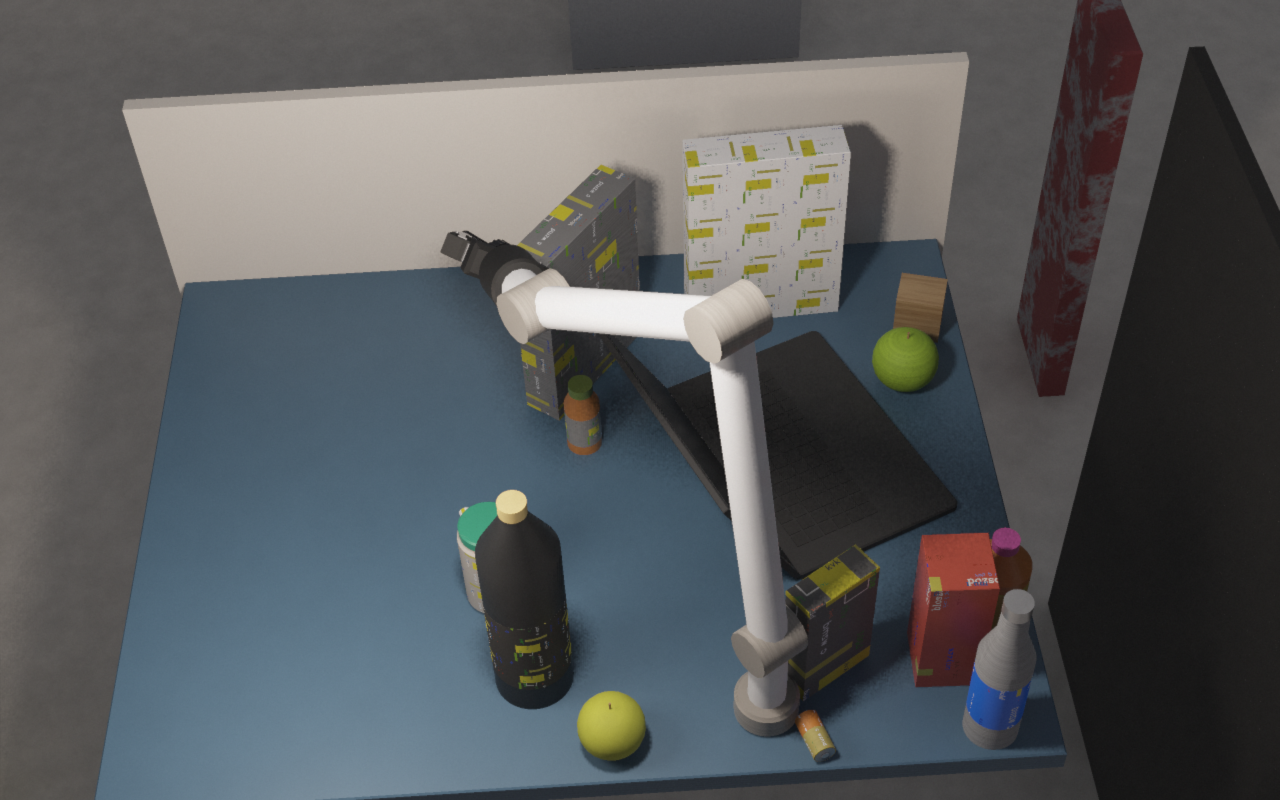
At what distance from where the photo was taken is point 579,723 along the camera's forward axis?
1.827 m

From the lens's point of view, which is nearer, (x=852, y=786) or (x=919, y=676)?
(x=919, y=676)

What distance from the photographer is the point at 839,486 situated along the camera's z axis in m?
2.080

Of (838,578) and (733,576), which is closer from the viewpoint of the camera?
(838,578)

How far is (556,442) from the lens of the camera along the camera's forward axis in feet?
7.073

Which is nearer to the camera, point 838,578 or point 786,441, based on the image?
point 838,578

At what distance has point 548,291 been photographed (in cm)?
166.5

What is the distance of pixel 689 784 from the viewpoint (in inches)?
72.65

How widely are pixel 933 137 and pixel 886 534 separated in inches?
21.95

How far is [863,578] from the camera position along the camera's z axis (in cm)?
179.8

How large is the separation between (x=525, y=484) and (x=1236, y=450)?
873 mm

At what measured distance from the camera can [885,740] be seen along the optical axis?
1.858 m

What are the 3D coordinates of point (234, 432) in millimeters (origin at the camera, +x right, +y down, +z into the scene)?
(-515, 41, 2182)

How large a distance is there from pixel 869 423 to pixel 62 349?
82.12 inches

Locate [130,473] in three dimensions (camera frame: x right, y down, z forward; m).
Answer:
(-0.996, 0.144, 3.363)

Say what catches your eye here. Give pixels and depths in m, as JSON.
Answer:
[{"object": "bottle", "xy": [582, 416], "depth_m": 2.087}]

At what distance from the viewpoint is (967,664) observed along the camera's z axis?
1.869 m

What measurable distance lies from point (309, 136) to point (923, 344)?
2.696 feet
